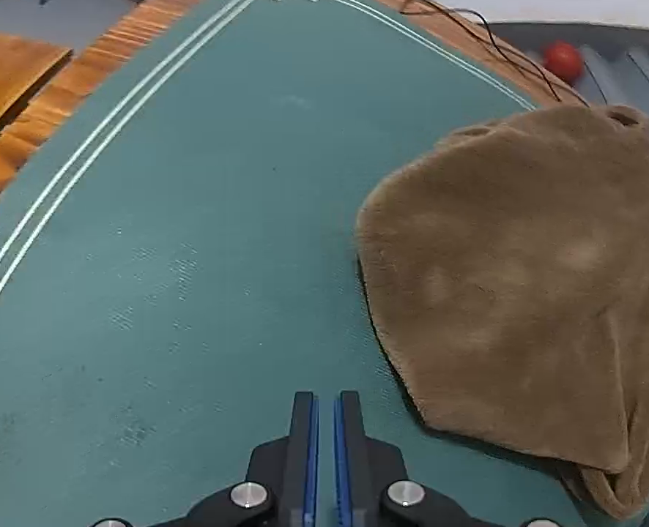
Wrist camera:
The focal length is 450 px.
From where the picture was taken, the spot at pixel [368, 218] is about 0.219 meters away.
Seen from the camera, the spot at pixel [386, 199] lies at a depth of 0.220 meters.
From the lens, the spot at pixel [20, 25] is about 1.214 meters away.
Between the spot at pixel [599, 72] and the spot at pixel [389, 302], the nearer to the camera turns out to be the spot at pixel [389, 302].
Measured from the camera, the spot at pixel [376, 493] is 0.075 meters away.
